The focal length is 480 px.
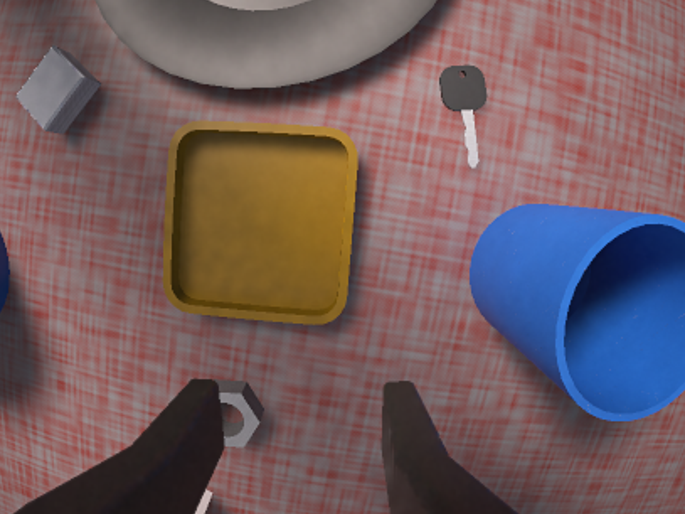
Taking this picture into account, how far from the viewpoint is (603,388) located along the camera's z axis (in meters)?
0.168

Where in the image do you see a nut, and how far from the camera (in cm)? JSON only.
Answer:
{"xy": [249, 408], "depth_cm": 23.6}

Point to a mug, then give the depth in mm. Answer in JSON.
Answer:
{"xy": [615, 307], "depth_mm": 211}

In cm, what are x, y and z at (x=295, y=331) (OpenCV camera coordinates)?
(-2.5, 3.9, 24.8)

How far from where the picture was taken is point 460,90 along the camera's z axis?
0.229m

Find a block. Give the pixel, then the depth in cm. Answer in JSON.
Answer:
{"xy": [58, 90], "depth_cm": 20.8}

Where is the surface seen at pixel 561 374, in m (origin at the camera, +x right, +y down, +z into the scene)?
(0.071, 0.038, 0.142)

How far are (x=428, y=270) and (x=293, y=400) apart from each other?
10.0cm

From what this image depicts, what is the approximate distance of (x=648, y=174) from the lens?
238mm

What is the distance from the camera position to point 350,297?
0.246m

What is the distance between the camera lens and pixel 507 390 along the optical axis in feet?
0.834

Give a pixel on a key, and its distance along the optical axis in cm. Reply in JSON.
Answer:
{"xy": [465, 101], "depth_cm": 23.0}

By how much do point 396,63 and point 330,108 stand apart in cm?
4.1

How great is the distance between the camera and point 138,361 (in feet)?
0.821

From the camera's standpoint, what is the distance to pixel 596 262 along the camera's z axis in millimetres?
233

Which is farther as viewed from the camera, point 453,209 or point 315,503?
point 315,503

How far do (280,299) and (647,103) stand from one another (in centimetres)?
23.7

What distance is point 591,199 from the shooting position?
0.240 meters

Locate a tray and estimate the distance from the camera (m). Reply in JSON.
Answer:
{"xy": [260, 221], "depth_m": 0.237}

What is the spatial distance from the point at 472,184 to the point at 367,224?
0.058m
